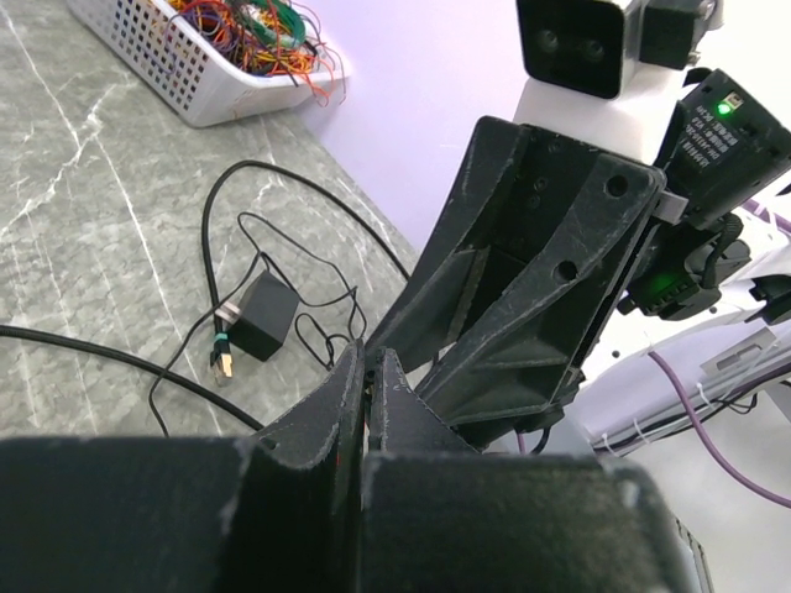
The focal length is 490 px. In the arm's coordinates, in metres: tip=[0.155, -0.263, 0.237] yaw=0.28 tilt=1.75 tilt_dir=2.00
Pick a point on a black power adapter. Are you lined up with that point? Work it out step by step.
Black power adapter: pixel (260, 316)
Spot straight below the gripper: (104, 590)
Offset right in the picture ≈ 0.017 m
Offset up in the picture ≈ 0.208 m
Picture right, in the arm's axes = (cos(yaw), sin(yaw)) = (cos(0.28), sin(0.28)) = (0.961, 0.276)
Picture up, in the arm's axes = (-sin(yaw), cos(yaw)) = (-0.276, 0.961)
Move = offset right · picture right + offset up · picture up = 0.017 · (0.961, 0.276) + 0.208 · (-0.276, 0.961) = (-0.041, 0.205) m
Target = tip + move = (0.155, -0.263) + (-0.041, 0.205) = (0.114, -0.058) m
Length of the move = √((-0.041)² + 0.205²) = 0.209 m
Lined up (within 0.02 m)? 0.209 ≥ 0.02, so no
